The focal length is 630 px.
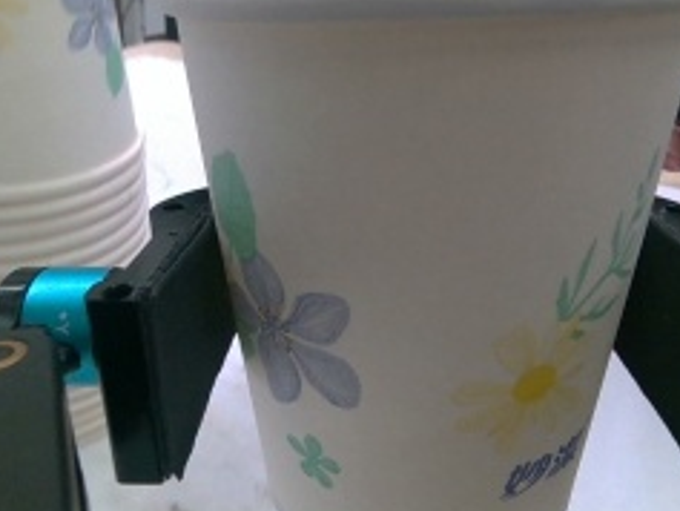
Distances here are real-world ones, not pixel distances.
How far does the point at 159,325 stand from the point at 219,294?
0.056ft

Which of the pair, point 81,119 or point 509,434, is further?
point 81,119

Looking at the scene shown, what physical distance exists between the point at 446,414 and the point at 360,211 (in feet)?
0.092

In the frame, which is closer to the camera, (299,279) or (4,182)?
(299,279)

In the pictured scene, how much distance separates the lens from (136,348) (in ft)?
0.246

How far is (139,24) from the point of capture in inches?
83.50

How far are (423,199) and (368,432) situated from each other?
0.108ft

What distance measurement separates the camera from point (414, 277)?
65mm

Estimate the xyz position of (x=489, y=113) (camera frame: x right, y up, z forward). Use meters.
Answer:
(0.013, 0.013, 0.055)

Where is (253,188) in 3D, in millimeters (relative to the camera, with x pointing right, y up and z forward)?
(-10, 8, 70)

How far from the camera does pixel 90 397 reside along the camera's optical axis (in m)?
0.203

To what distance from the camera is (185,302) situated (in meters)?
0.081

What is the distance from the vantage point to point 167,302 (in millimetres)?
77

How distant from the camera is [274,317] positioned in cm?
7.9

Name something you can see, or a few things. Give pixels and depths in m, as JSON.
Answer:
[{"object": "cup", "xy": [428, 254], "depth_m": 0.063}]

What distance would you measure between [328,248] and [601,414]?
0.707ft

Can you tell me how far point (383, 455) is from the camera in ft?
0.260

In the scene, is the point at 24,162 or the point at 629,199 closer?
the point at 629,199
